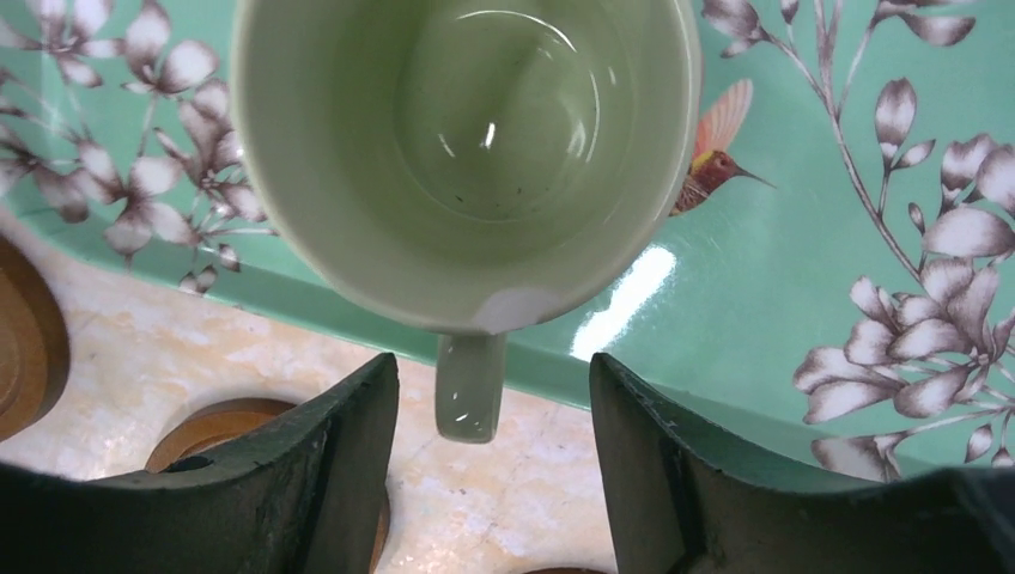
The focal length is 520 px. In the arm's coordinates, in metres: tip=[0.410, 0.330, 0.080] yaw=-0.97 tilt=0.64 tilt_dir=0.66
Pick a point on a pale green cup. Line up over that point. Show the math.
Pale green cup: at (467, 128)
Where the gripper would land: (494, 361)
Error right in the picture ≈ -0.012 m
Error up in the picture ≈ 0.066 m
Picture right, in the arm's axes = (cos(yaw), sin(yaw)) = (cos(-0.97), sin(-0.97)) = (0.565, -0.825)
Picture up, in the arm's axes = (-sin(yaw), cos(yaw)) = (0.825, 0.565)
Move = error right * picture right + error up * picture up = -0.012 * (0.565, -0.825) + 0.066 * (0.825, 0.565) = (0.048, 0.047) m
Goal = tip + move = (0.410, 0.330) + (0.048, 0.047) = (0.458, 0.377) m
Length of the move = sqrt(0.048^2 + 0.047^2) = 0.067 m
Lined up before moving (within 0.02 m)? 0.067 >= 0.02, so no
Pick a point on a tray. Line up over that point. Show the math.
Tray: at (804, 310)
Where the gripper would land: (494, 361)
Error right in the picture ≈ 0.113 m
Error up in the picture ≈ 0.002 m
Picture right, in the arm's axes = (cos(yaw), sin(yaw)) = (cos(-0.97), sin(-0.97)) = (0.565, -0.825)
Picture up, in the arm's axes = (-sin(yaw), cos(yaw)) = (0.825, 0.565)
Move = error right * picture right + error up * picture up = 0.113 * (0.565, -0.825) + 0.002 * (0.825, 0.565) = (0.065, -0.092) m
Goal = tip + move = (0.410, 0.330) + (0.065, -0.092) = (0.475, 0.238) m
Length of the move = sqrt(0.065^2 + (-0.092)^2) = 0.113 m
Lined up before moving (within 0.02 m)? 0.113 >= 0.02, so no
